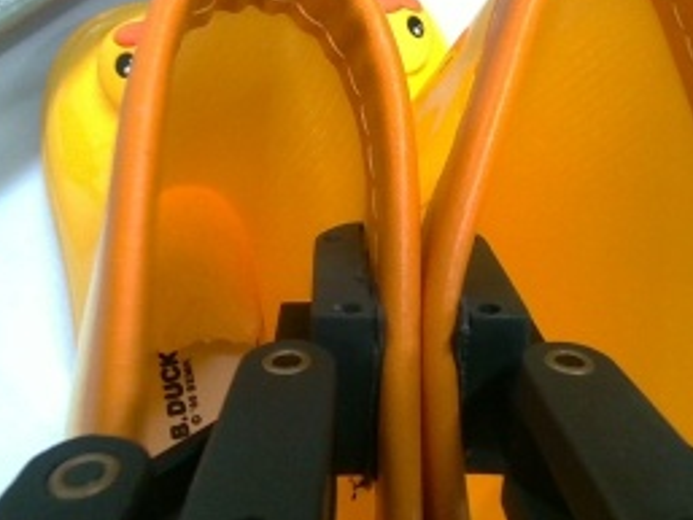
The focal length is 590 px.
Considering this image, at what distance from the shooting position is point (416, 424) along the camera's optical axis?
0.274 feet

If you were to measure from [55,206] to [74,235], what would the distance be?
0.053ft

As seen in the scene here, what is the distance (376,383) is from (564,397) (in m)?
0.03

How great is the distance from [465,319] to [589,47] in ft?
0.32

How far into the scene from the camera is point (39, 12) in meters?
0.24

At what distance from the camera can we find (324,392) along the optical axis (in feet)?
0.23

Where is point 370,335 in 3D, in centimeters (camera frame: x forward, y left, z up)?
(8.4, -0.3, -1.1)

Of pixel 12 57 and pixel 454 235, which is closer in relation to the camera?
pixel 454 235

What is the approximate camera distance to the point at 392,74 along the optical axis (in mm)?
102

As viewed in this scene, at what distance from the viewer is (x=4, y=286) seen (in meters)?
0.23

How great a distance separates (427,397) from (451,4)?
25.6cm

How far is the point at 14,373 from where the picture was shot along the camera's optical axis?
0.23 metres

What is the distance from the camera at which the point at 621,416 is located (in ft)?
0.21

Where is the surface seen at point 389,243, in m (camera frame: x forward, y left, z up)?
(0.092, -0.007, 0.002)

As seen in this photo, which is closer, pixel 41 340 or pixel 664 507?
pixel 664 507

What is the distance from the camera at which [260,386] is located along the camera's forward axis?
2.79 inches

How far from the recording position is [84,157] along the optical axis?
20.7 cm

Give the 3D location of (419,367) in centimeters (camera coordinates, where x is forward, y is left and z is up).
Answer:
(8.6, -1.1, -1.6)

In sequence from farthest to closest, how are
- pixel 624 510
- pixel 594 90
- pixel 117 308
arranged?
pixel 594 90
pixel 117 308
pixel 624 510

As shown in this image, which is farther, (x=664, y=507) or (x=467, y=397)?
(x=467, y=397)

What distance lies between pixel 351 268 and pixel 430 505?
0.04 meters

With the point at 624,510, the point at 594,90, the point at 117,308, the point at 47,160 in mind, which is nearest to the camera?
the point at 624,510

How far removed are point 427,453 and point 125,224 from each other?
55 millimetres
